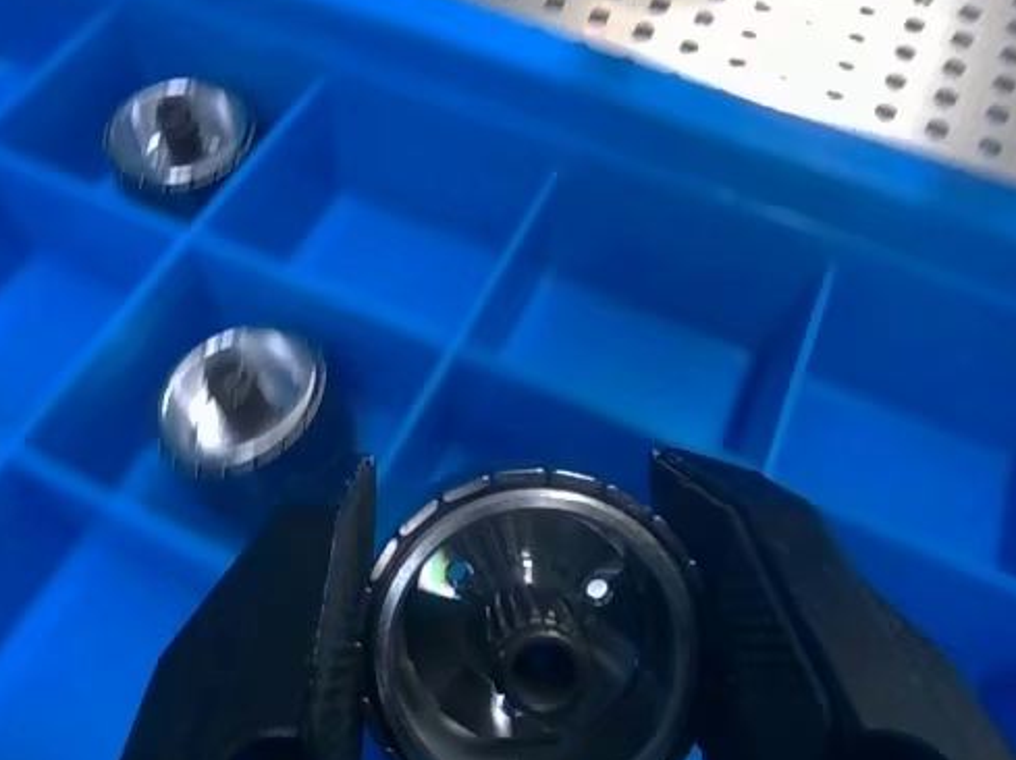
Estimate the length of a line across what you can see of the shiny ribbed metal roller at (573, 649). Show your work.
Physical span ≈ 3.1 cm
Edge pixels: (370, 649), (697, 649)
Span in the image = 697 - 370 = 327 px
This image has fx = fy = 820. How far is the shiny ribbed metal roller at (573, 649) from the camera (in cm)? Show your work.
Distance from the camera = focal length · physical span / span in the image = 820 · 3.1 / 327 = 7.8 cm
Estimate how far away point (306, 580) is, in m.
0.070
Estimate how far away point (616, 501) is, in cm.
8.1
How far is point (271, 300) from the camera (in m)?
0.162
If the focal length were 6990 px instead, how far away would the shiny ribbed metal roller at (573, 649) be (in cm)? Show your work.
Distance from the camera = focal length · physical span / span in the image = 6990 · 3.1 / 327 = 66.3 cm
